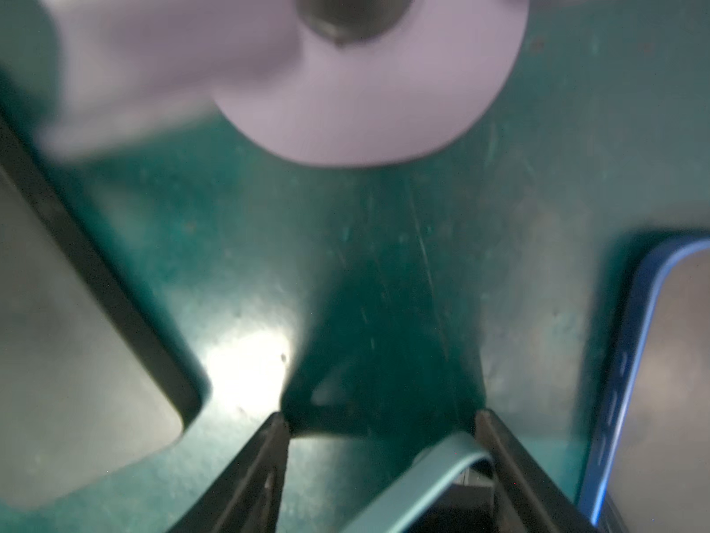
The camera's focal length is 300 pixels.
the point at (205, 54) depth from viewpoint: 3.0 in.
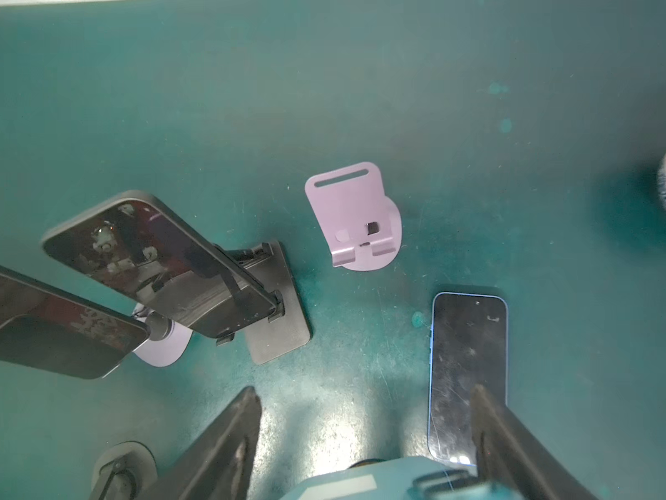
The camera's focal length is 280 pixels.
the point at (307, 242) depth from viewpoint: 12.8 in.
